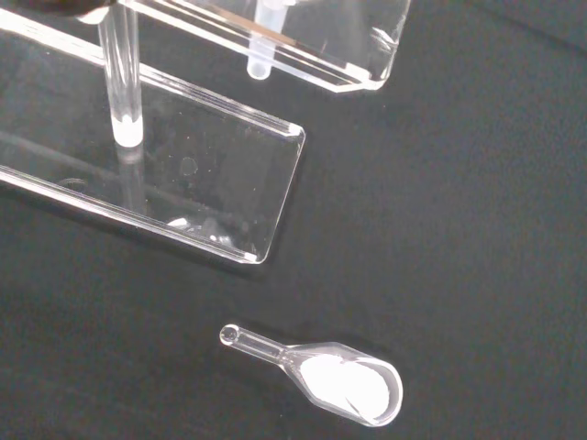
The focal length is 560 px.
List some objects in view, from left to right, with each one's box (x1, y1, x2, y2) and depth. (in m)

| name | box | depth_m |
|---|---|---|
| clear acrylic rack | [0, 9, 305, 264] | 0.341 |
| clear acrylic rack | [127, 0, 411, 93] | 0.168 |
| clear plastic scoop | [220, 324, 403, 427] | 0.310 |
| white powder | [300, 355, 390, 419] | 0.310 |

